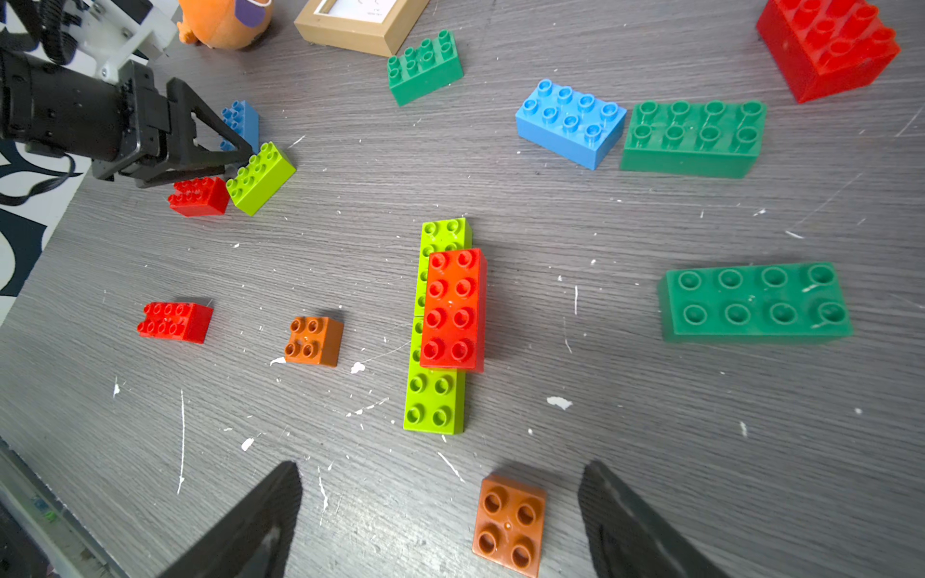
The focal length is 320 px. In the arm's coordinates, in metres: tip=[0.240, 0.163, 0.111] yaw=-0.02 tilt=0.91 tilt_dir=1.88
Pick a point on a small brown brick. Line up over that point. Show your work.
Small brown brick: pixel (508, 523)
Where the gripper would land: (515, 454)
Offset right in the image ≈ 0.000 m
Offset up in the image ≈ -0.027 m
Image right, in the arm's axes = (cos(yaw), sin(yaw)) = (cos(-0.02), sin(-0.02)) = (1.000, -0.020)
Image up, in the arm's axes = (-sin(yaw), cos(yaw)) = (0.020, 1.000)
Move = offset right * image right + offset up * image up = 0.000 * (1.000, -0.020) + (-0.027) * (0.020, 1.000) = (-0.001, -0.027) m
Goal = tip + move = (0.240, 0.163) + (-0.001, -0.027) = (0.239, 0.136) m
Distance to move = sqrt((-0.001)^2 + (-0.027)^2) = 0.027 m
Already lined up (within 0.02 m)? 0.027 >= 0.02, so no
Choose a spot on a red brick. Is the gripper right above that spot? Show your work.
Red brick: pixel (453, 309)
Where the gripper would land: (515, 454)
Offset right in the image ≈ -0.021 m
Offset up in the image ≈ 0.070 m
Image right, in the arm's axes = (cos(yaw), sin(yaw)) = (cos(-0.02), sin(-0.02)) = (1.000, -0.020)
Image up, in the arm's axes = (-sin(yaw), cos(yaw)) = (0.020, 1.000)
Move = offset right * image right + offset up * image up = -0.021 * (1.000, -0.020) + 0.070 * (0.020, 1.000) = (-0.020, 0.070) m
Goal = tip + move = (0.240, 0.163) + (-0.020, 0.070) = (0.220, 0.233) m
Distance to move = sqrt((-0.020)^2 + 0.070^2) = 0.073 m
Lined up (within 0.02 m)? 0.073 >= 0.02, so no
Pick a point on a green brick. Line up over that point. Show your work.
Green brick: pixel (693, 140)
Where the gripper would land: (515, 454)
Offset right in the image ≈ 0.115 m
Offset up in the image ≈ 0.153 m
Image right, in the arm's axes = (cos(yaw), sin(yaw)) = (cos(-0.02), sin(-0.02)) = (1.000, -0.020)
Image up, in the arm's axes = (-sin(yaw), cos(yaw)) = (0.020, 1.000)
Move = offset right * image right + offset up * image up = 0.115 * (1.000, -0.020) + 0.153 * (0.020, 1.000) = (0.118, 0.151) m
Goal = tip + move = (0.240, 0.163) + (0.118, 0.151) = (0.358, 0.314) m
Distance to move = sqrt(0.118^2 + 0.151^2) = 0.192 m
Already lined up (within 0.02 m)? 0.192 >= 0.02, so no
